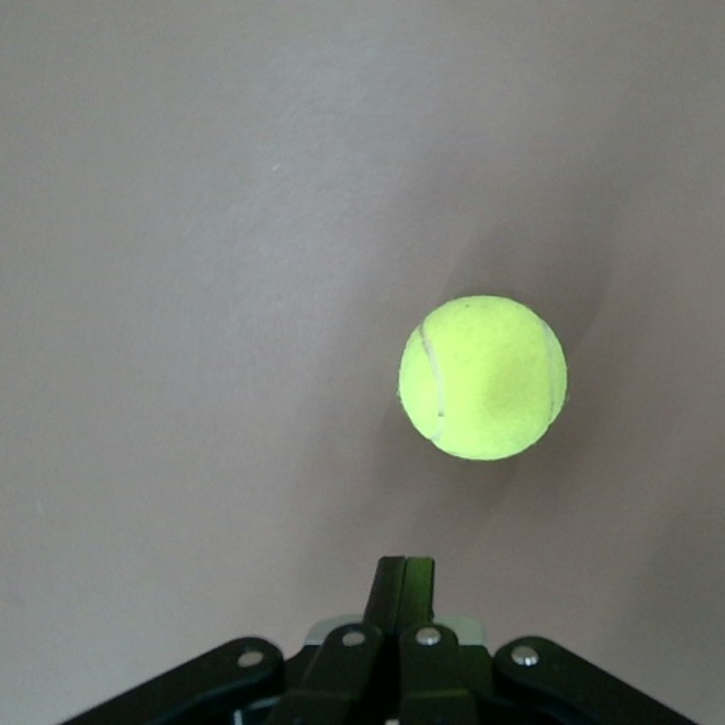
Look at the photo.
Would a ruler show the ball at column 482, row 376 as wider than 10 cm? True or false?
false
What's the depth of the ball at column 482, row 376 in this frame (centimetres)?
21.2
